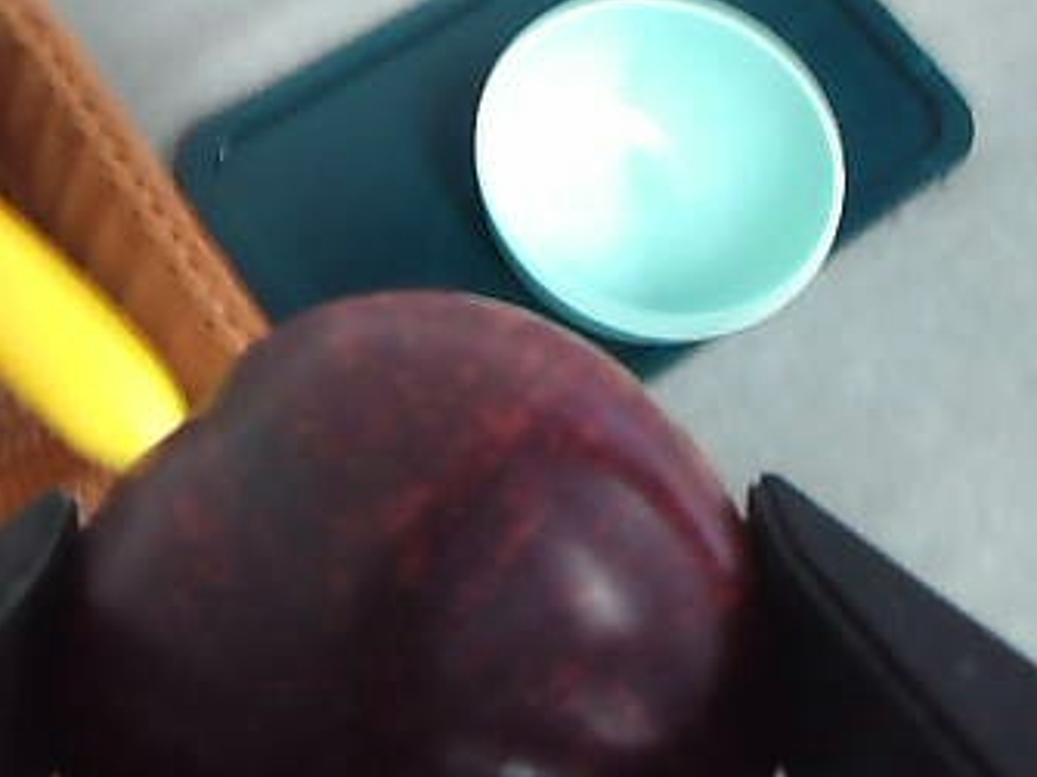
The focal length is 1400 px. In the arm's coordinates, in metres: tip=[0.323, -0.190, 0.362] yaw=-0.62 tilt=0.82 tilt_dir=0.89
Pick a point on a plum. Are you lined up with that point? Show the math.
Plum: at (419, 614)
Where the gripper would land if it went straight down: (431, 525)
Error right in the image ≈ -0.003 m
Error up in the image ≈ -0.012 m
Image right, in the arm's axes = (cos(yaw), sin(yaw)) = (cos(-0.62), sin(-0.62)) = (0.814, -0.581)
Image up, in the arm's axes = (-sin(yaw), cos(yaw)) = (0.581, 0.814)
Move = error right * image right + error up * image up = -0.003 * (0.814, -0.581) + (-0.012) * (0.581, 0.814) = (-0.009, -0.008) m
New position = tip + move = (0.323, -0.190) + (-0.009, -0.008) = (0.314, -0.198) m
Distance to move = sqrt((-0.009)^2 + (-0.008)^2) = 0.012 m
Lined up (within 0.02 m)? 0.012 < 0.02, so yes
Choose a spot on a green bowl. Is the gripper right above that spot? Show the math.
Green bowl: at (660, 165)
Where the gripper would land if it went straight down: (431, 525)
Error right in the image ≈ 0.106 m
Error up in the image ≈ 0.205 m
Image right, in the arm's axes = (cos(yaw), sin(yaw)) = (cos(-0.62), sin(-0.62)) = (0.814, -0.581)
Image up, in the arm's axes = (-sin(yaw), cos(yaw)) = (0.581, 0.814)
Move = error right * image right + error up * image up = 0.106 * (0.814, -0.581) + 0.205 * (0.581, 0.814) = (0.205, 0.105) m
New position = tip + move = (0.323, -0.190) + (0.205, 0.105) = (0.528, -0.085) m
Distance to move = sqrt(0.205^2 + 0.105^2) = 0.230 m
Lined up (within 0.02 m)? 0.230 >= 0.02, so no
